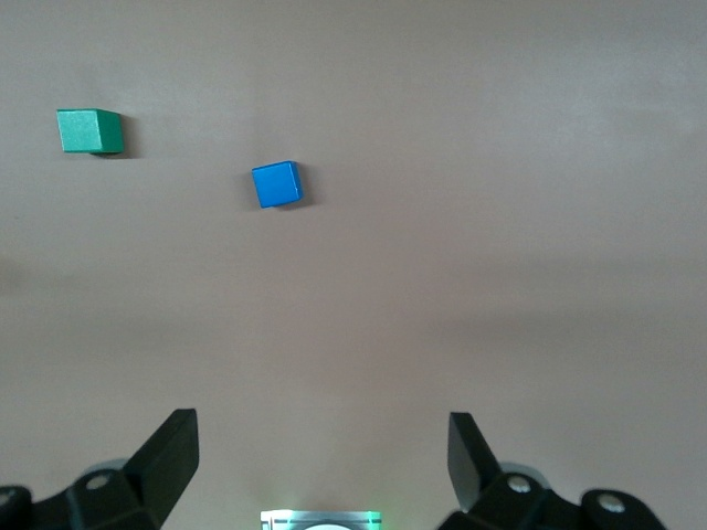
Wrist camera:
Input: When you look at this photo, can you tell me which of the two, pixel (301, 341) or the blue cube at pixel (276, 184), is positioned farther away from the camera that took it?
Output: pixel (301, 341)
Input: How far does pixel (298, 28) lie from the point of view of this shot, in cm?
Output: 52.5 centimetres or so.
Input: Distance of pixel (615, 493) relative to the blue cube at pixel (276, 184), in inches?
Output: The distance is about 18.8 inches.
